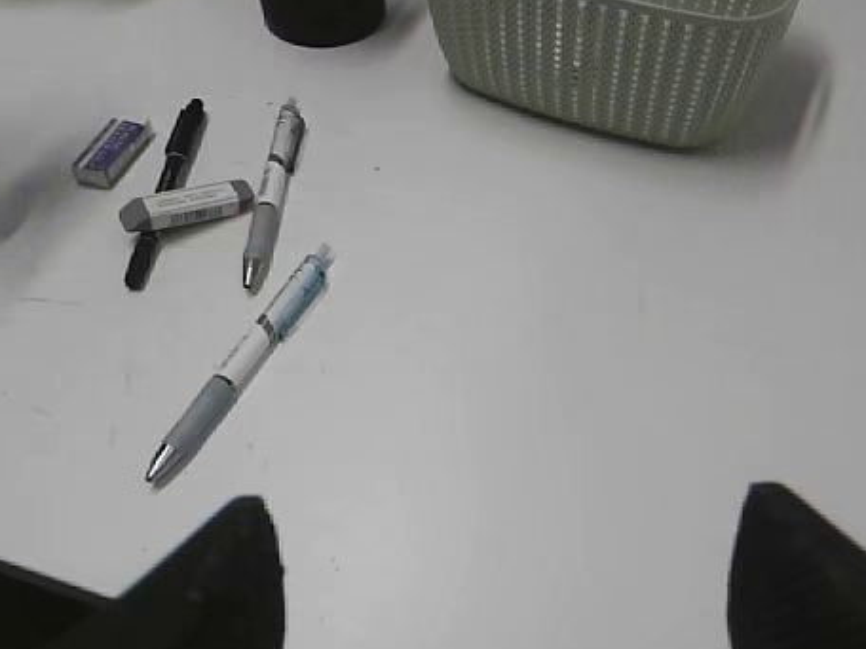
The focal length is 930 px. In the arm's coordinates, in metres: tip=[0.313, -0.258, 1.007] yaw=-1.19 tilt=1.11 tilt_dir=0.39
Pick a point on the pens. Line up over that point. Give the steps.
Pens: at (236, 370)
Spot straight below the gripper: below the picture
Gap right in the picture ≈ -0.120 m
Gap up in the picture ≈ 0.204 m
Picture right, in the arm's axes = (cos(yaw), sin(yaw)) = (cos(-1.19), sin(-1.19)) = (0.372, -0.928)
Picture up, in the arm's axes = (-sin(yaw), cos(yaw)) = (0.928, 0.372)
Move = gap right · picture right + gap up · picture up = -0.120 · (0.372, -0.928) + 0.204 · (0.928, 0.372) = (0.145, 0.187) m
Target = tip + move = (0.313, -0.258) + (0.145, 0.187) = (0.458, -0.071) m
Distance to move = √(0.145² + 0.187²) = 0.237 m
Already lined up (within 0.02 m)? 0.237 ≥ 0.02, so no
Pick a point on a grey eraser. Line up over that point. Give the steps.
Grey eraser: at (187, 205)
Spot straight below the gripper: below the picture
Gap right in the picture ≈ -0.155 m
Gap up in the picture ≈ 0.298 m
Picture right, in the arm's axes = (cos(yaw), sin(yaw)) = (cos(-1.19), sin(-1.19)) = (0.372, -0.928)
Picture up, in the arm's axes = (-sin(yaw), cos(yaw)) = (0.928, 0.372)
Move = gap right · picture right + gap up · picture up = -0.155 · (0.372, -0.928) + 0.298 · (0.928, 0.372) = (0.219, 0.255) m
Target = tip + move = (0.313, -0.258) + (0.219, 0.255) = (0.532, -0.003) m
Distance to move = √(0.219² + 0.255²) = 0.336 m
Already lined up (within 0.02 m)? 0.336 ≥ 0.02, so no
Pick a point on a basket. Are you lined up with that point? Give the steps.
Basket: at (610, 25)
Spot straight below the gripper: below the picture
Gap right in the picture ≈ 0.055 m
Gap up in the picture ≈ 0.365 m
Picture right, in the arm's axes = (cos(yaw), sin(yaw)) = (cos(-1.19), sin(-1.19)) = (0.372, -0.928)
Picture up, in the arm's axes = (-sin(yaw), cos(yaw)) = (0.928, 0.372)
Move = gap right · picture right + gap up · picture up = 0.055 · (0.372, -0.928) + 0.365 · (0.928, 0.372) = (0.359, 0.085) m
Target = tip + move = (0.313, -0.258) + (0.359, 0.085) = (0.672, -0.173) m
Distance to move = √(0.359² + 0.085²) = 0.369 m
Lined up (within 0.02 m)? 0.369 ≥ 0.02, so no
